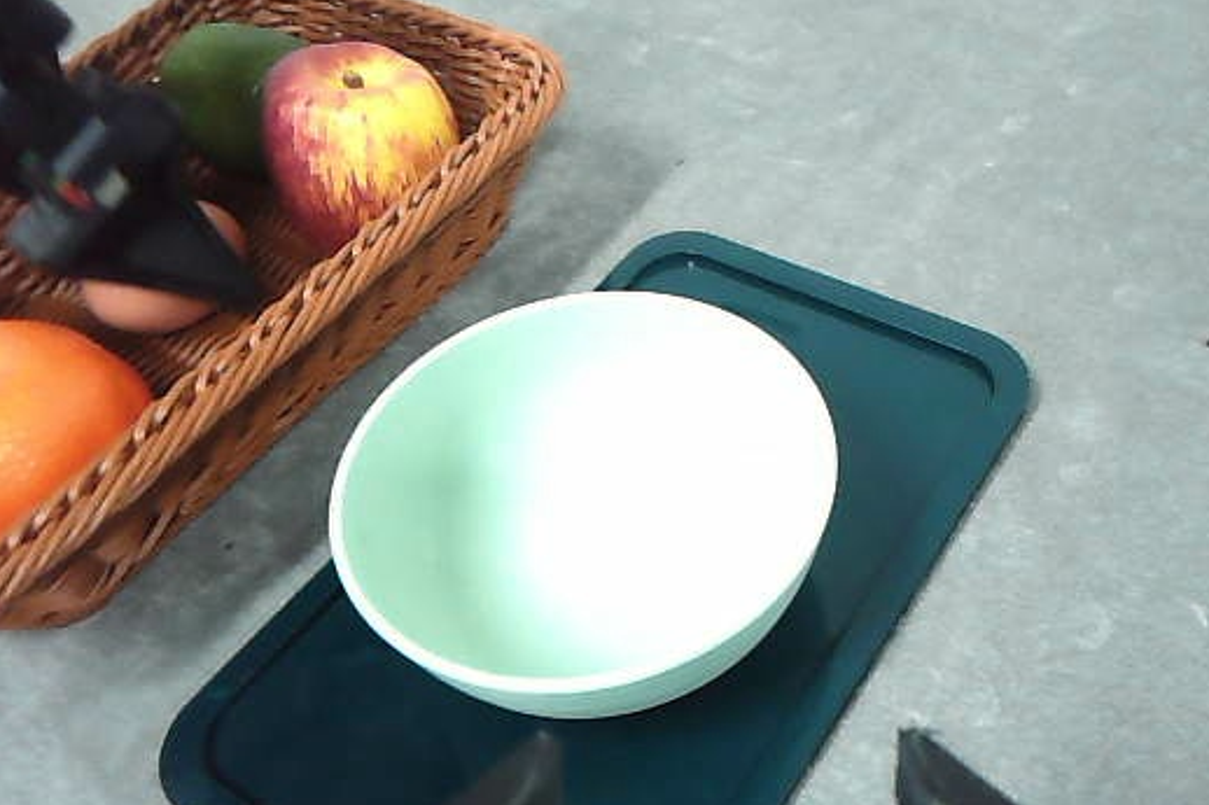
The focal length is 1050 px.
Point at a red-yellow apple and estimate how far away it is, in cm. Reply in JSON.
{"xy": [358, 120], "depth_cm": 36.1}
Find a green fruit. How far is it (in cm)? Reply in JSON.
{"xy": [213, 73], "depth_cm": 41.0}
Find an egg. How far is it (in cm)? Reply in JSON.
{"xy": [138, 309], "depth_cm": 37.6}
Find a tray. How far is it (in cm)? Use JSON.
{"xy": [320, 740], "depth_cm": 30.4}
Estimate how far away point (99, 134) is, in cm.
31.4
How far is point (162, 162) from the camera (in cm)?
33.7
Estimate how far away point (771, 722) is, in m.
0.30
